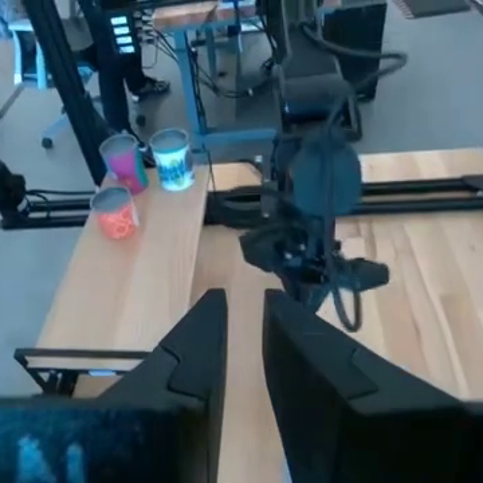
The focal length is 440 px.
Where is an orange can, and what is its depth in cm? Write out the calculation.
Position in the image: (113, 207)
Opposite edges: (106, 189), (126, 237)
Apparent span = sqrt((126 - 106)^2 + (237 - 189)^2) = 52 px
Real span ≈ 8.2 cm
Depth = focal length * real span / apparent span = 440 * 8.2 / 52 = 69.4 cm
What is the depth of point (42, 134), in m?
3.127
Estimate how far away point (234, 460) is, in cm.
56.9
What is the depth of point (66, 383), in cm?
67.8
